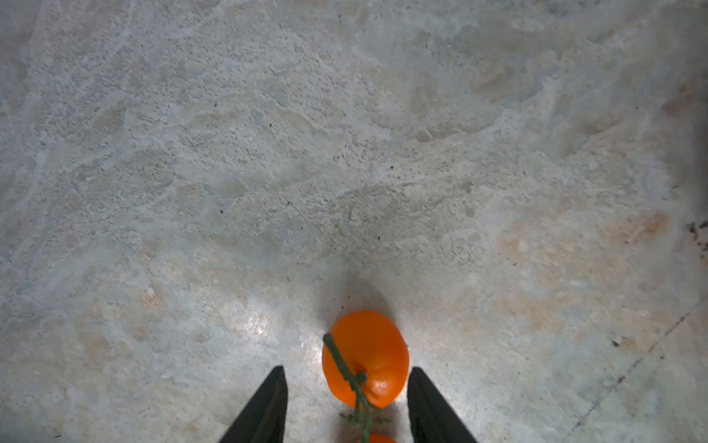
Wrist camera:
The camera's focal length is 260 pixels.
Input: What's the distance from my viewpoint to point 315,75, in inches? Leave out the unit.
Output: 5.7
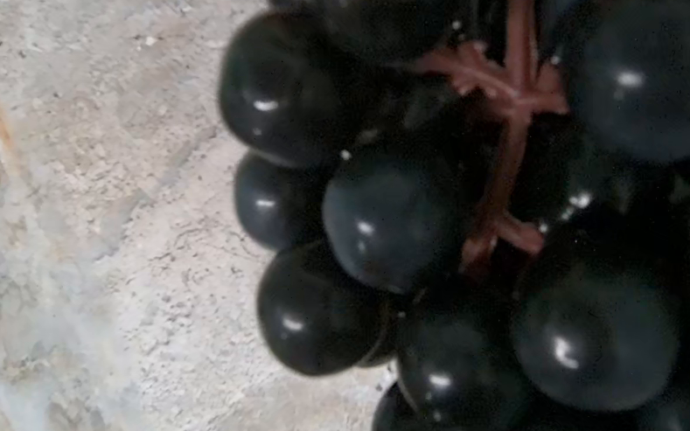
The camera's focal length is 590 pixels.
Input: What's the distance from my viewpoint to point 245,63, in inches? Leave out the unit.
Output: 2.7
